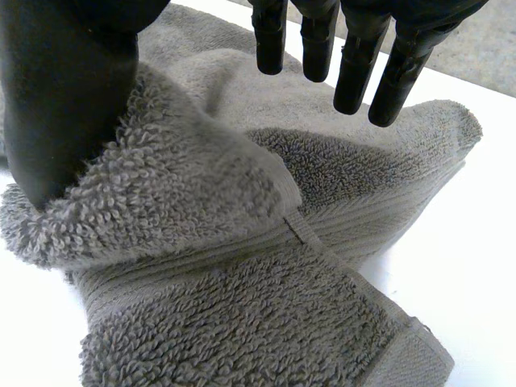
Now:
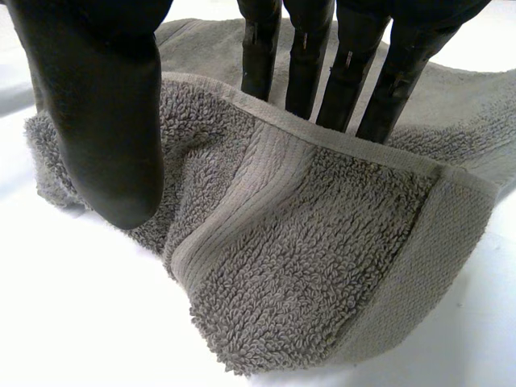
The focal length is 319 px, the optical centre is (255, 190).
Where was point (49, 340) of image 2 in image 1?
out of view
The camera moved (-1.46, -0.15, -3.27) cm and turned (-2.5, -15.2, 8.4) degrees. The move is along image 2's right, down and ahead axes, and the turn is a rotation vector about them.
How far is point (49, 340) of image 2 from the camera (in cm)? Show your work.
Same point in image 1: out of view, so can't triangulate
Depth by eye ≈ 22.1 cm
